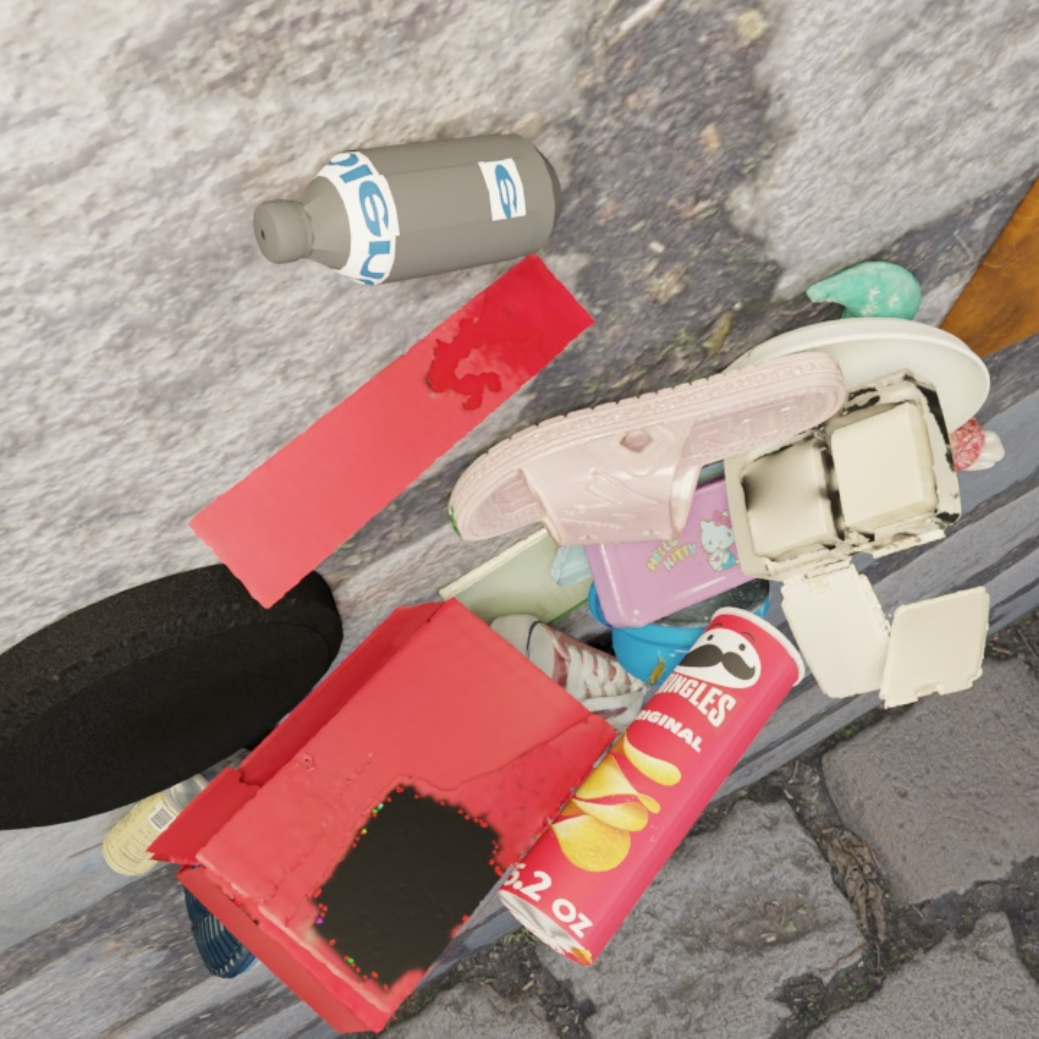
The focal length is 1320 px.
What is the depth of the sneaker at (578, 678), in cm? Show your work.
Edge pixels: (503, 616), (630, 722)
True size across the view ≈ 12.4 cm
Apparent size = √((630 − 503)² + (722 − 616)²) = 165 px
Depth = focal length × true size ÷ apparent size = 1320 × 12.4 ÷ 165 = 99.2 cm
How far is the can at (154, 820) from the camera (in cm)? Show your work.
Edge pixels: (194, 775), (134, 877)
True size across the view ≈ 8.0 cm
Apparent size = √((194 − 134)² + (877 − 775)²) = 118 px
Depth = focal length × true size ÷ apparent size = 1320 × 8.0 ÷ 118 = 89.5 cm
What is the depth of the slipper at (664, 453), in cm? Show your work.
Edge pixels: (449, 503), (847, 395)
True size across the view ≈ 23.3 cm
Apparent size = √((847 − 449)² + (503 − 395)²) = 412 px
Depth = focal length × true size ÷ apparent size = 1320 × 23.3 ÷ 412 = 74.7 cm
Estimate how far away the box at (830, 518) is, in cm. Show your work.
Edge pixels: (864, 387), (944, 695)
True size across the view ≈ 19.2 cm
Apparent size = √((944 − 864)² + (695 − 387)²) = 318 px
Depth = focal length × true size ÷ apparent size = 1320 × 19.2 ÷ 318 = 79.7 cm
